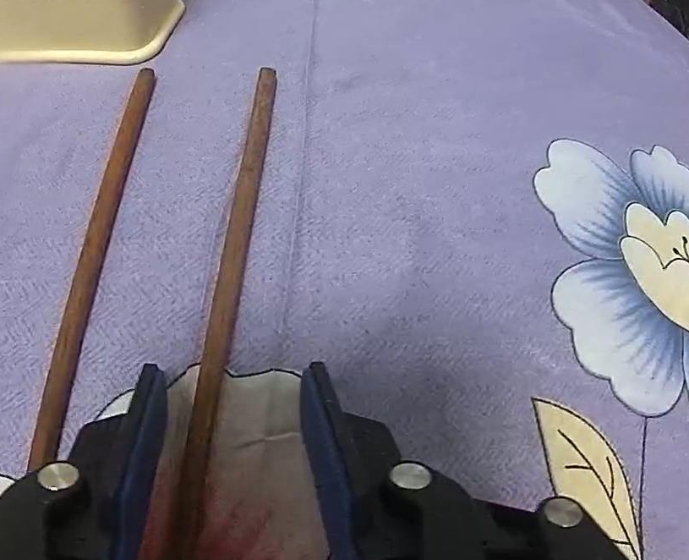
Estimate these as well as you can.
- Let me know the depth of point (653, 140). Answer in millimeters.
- Approximately 214 mm
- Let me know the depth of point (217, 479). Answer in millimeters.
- Approximately 115 mm
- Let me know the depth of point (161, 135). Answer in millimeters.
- Approximately 176 mm
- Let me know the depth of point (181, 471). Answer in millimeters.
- Approximately 114 mm
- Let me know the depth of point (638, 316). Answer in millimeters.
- Approximately 157 mm
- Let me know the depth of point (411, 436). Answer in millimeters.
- Approximately 128 mm
